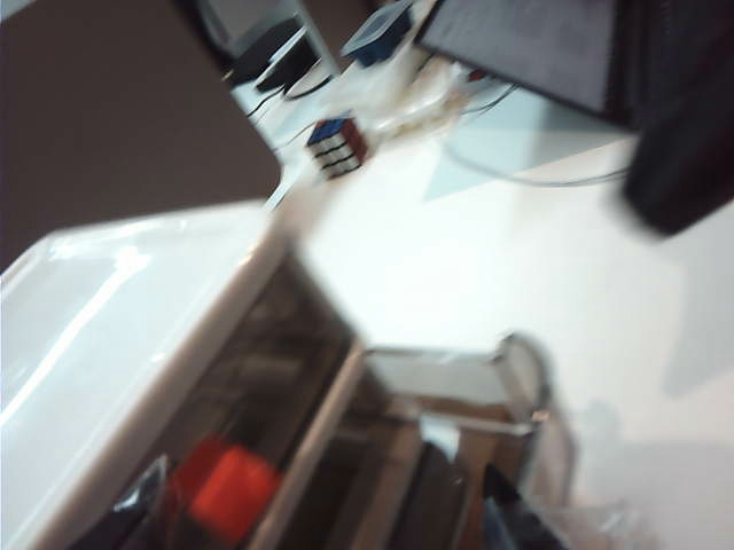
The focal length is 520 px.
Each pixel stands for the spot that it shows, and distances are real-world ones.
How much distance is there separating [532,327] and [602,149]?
207 mm

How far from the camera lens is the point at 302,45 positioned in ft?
3.815

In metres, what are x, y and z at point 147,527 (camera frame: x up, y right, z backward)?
(-0.040, -0.037, -0.084)

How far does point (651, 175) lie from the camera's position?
0.082 m

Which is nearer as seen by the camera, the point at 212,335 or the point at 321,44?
the point at 212,335

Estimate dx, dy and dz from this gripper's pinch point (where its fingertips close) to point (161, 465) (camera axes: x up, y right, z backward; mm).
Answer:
(5, -29, 3)

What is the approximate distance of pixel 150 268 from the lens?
0.160 meters

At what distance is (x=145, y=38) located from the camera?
0.578 meters

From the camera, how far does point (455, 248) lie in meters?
0.496

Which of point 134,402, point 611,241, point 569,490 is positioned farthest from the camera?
point 611,241

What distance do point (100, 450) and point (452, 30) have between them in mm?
495

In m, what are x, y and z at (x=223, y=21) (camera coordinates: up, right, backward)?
(0.435, -0.261, -0.890)

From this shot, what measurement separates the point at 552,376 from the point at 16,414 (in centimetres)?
30.4

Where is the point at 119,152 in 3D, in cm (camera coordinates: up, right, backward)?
(13.1, -27.2, -55.5)

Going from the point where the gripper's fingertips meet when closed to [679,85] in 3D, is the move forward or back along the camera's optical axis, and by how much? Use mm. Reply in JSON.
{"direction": "back", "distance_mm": 19}

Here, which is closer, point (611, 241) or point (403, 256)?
point (611, 241)

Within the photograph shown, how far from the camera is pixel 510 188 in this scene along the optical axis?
0.516 meters

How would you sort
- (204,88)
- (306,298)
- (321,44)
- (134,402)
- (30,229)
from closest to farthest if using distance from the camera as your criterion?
1. (134,402)
2. (306,298)
3. (30,229)
4. (204,88)
5. (321,44)

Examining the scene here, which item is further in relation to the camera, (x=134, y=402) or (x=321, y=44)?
(x=321, y=44)

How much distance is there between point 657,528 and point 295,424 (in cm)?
21.6

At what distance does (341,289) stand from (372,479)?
364 millimetres

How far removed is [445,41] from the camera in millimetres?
487

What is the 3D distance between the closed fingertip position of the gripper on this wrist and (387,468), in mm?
103

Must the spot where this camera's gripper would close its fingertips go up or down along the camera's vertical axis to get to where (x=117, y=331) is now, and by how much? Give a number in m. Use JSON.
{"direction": "up", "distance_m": 0.023}

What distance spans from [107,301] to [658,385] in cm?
29.8

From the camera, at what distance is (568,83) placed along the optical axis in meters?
0.493

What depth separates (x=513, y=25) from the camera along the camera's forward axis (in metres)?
0.527
